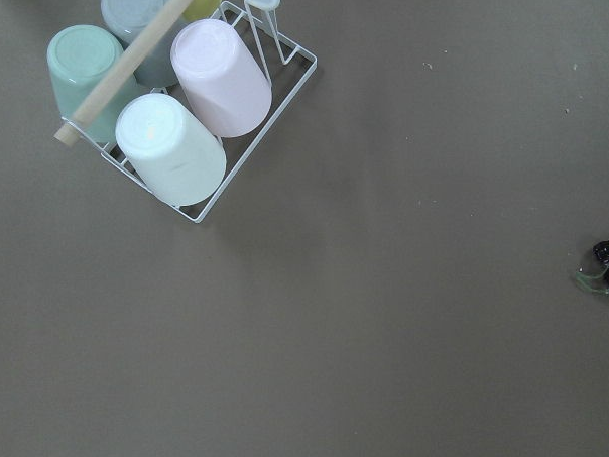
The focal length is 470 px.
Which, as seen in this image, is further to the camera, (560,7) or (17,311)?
(560,7)

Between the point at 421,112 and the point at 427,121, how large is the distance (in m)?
0.01

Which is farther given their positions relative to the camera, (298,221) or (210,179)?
(298,221)

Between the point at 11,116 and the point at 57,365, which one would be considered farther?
the point at 11,116

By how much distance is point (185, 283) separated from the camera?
488mm

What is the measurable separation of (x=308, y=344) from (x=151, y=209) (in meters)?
0.22

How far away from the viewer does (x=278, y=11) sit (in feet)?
1.78

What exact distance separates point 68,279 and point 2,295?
0.230 ft

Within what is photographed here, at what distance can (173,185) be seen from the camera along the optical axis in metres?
0.39

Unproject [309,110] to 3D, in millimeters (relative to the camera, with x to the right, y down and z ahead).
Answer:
(5, -131, 521)

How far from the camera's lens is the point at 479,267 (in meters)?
0.49

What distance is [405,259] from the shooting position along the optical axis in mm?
490

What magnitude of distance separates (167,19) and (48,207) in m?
0.26

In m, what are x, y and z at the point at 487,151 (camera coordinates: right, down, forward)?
(0.199, -0.083, 0.510)

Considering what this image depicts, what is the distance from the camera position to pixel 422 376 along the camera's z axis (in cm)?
47.0

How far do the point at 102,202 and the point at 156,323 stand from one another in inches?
5.66

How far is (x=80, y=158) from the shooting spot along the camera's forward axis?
513mm

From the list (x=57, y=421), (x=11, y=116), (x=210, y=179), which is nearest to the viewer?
(x=210, y=179)

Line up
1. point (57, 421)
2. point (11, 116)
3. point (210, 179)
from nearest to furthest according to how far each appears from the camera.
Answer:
point (210, 179), point (57, 421), point (11, 116)

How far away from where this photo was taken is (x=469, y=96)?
52.2 cm

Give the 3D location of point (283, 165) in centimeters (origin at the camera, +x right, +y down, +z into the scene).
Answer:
(-2.2, -6.8, 51.0)

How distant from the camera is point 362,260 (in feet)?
1.61

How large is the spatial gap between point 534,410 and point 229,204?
0.37 metres
